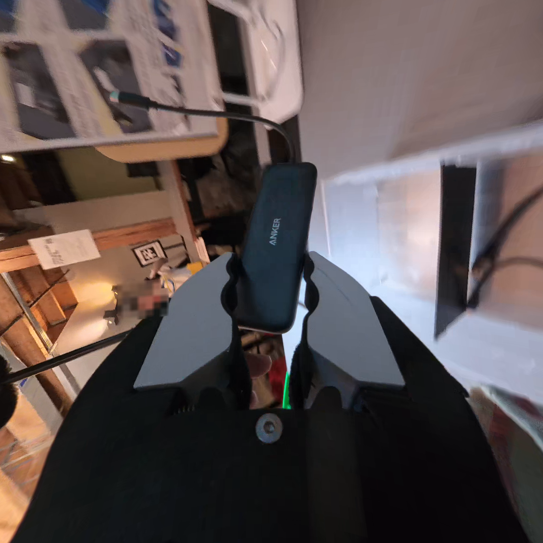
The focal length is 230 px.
Q: State how much farther from the camera the spot at pixel 109,156 is than the black hub near 274,249. Answer in a sentence.
A: The gap is 266 millimetres.
Q: farther from camera: the spot at pixel 425,136 than the spot at pixel 346,45?
A: No.
Q: between the spot at pixel 527,476 and the spot at pixel 386,227 which is further from camera
Answer in a sentence.
A: The spot at pixel 386,227 is farther.
Q: Would the spot at pixel 360,205 be more than 700 millimetres from the camera in this shot?
A: No.
Q: What's the range from the camera to the spot at pixel 371,237? Tell me briefly.
A: Estimated at 398 millimetres.
Q: Measure the spot at pixel 527,476 to the black hub near 274,249, straight line. Tell me briefly.
A: ~219 millimetres
